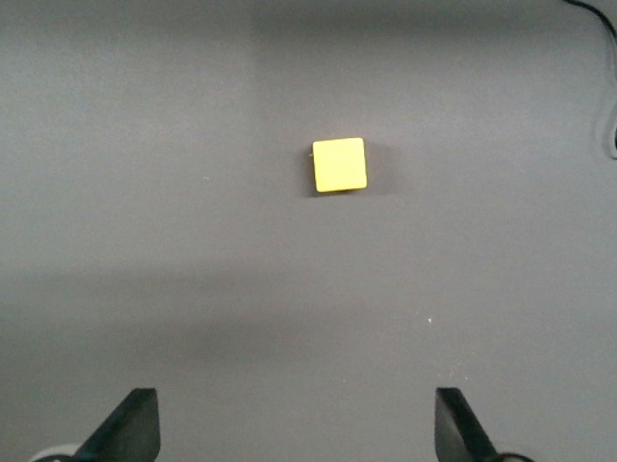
the block breadth (millimeters):
55
